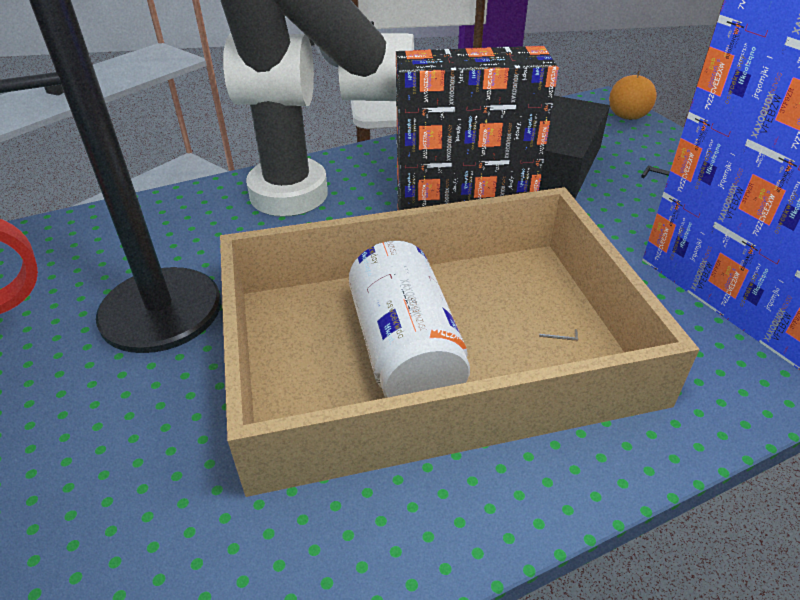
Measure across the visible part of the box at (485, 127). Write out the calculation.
Real size: about 16.2 cm
Edge pixels: (397, 130), (548, 125)
Apparent size = sqrt((548 - 397)^2 + (130 - 125)^2) = 151 px
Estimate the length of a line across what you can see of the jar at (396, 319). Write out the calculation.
Real size: about 7.8 cm
Edge pixels: (362, 329), (447, 306)
Apparent size = sqrt((447 - 362)^2 + (329 - 306)^2) = 88 px
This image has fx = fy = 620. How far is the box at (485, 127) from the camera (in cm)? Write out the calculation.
Distance from the camera = focal length * real size / apparent size = 620 * 16.2 / 151 = 66.5 cm
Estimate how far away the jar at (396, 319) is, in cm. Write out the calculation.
Distance from the camera = focal length * real size / apparent size = 620 * 7.8 / 88 = 55.0 cm
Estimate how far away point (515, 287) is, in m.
0.682
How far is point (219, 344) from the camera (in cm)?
62.4
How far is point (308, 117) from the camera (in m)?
2.702
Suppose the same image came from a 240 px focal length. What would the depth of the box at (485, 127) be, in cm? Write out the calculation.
Distance from the camera = focal length * real size / apparent size = 240 * 16.2 / 151 = 25.7 cm
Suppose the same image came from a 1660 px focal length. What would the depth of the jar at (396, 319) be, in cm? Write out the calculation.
Distance from the camera = focal length * real size / apparent size = 1660 * 7.8 / 88 = 147.1 cm
